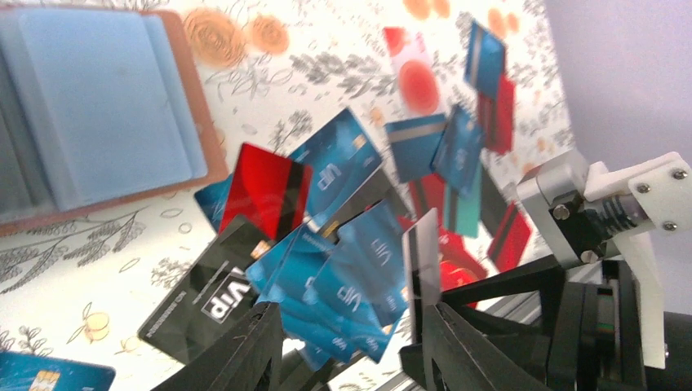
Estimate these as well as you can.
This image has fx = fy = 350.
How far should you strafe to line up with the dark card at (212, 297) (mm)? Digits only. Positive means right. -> -82
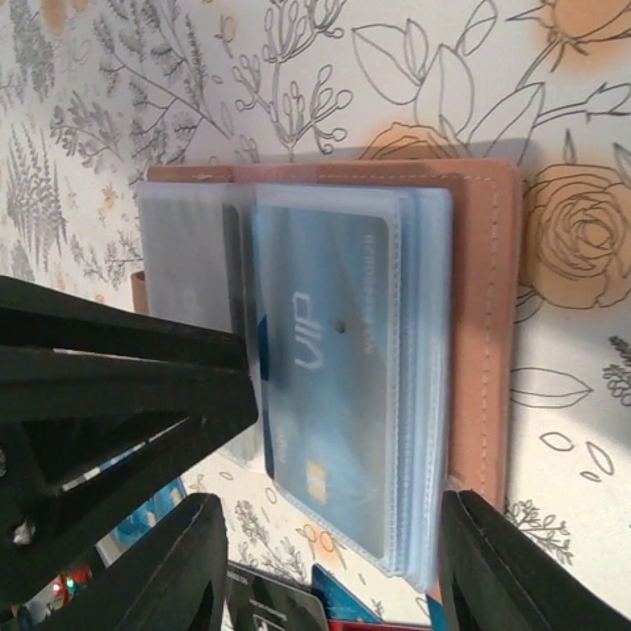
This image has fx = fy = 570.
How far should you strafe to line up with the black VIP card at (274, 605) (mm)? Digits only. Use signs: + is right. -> -25
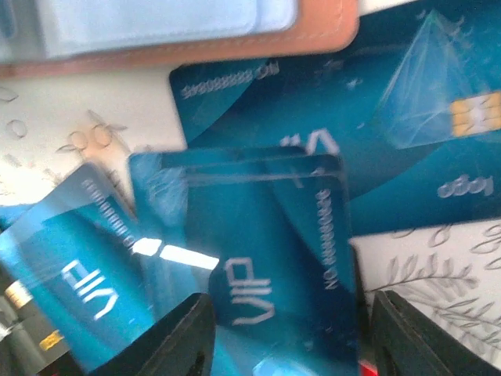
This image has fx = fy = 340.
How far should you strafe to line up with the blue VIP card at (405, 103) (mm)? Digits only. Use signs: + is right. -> 25
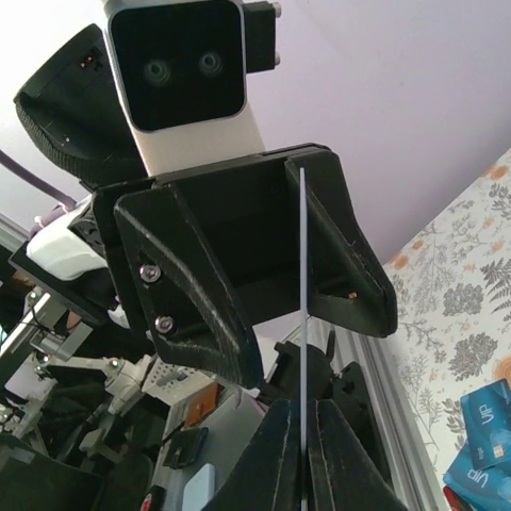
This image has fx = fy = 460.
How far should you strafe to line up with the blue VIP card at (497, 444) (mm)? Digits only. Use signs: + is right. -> 173
